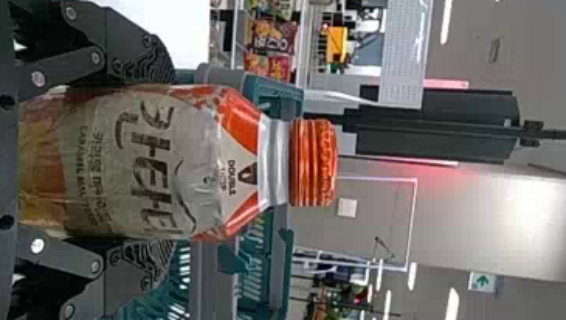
Need the closer of the surface at x=456, y=198 and the surface at x=532, y=72 to the camera.
The surface at x=456, y=198.
From where this photo was taken, how far away is the surface at x=380, y=126? In cm, please.
150cm.
From where this photo was taken, how far away is the surface at x=563, y=311? In cm, please.
218cm.
The surface at x=450, y=97 further away than the surface at x=427, y=179? Yes or no?
No.
How far does the camera sit from the surface at x=251, y=313? In cm, please.
63cm.
How far are the surface at x=251, y=313 and the surface at x=450, y=97 from each other? In cm, please.
135cm.
